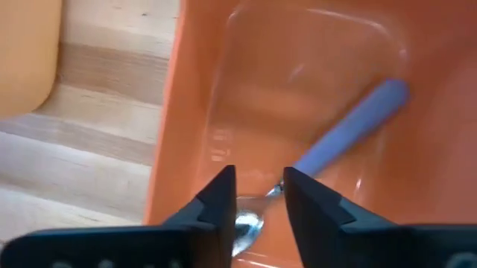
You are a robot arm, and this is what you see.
Along the gripper's pointing direction, would the blue-handled spoon near (350, 130) lie beyond a 30 millimetres advance? Reply YES or NO.
YES
In the wrist cam, what up/down offset separates the end effector's pointing axis from the blue-handled spoon near (350, 130), in mm?
4 millimetres up
what's the side-to-side gap from the fingers to the blue-handled spoon near (350, 130)
Give it in mm.
58 millimetres right
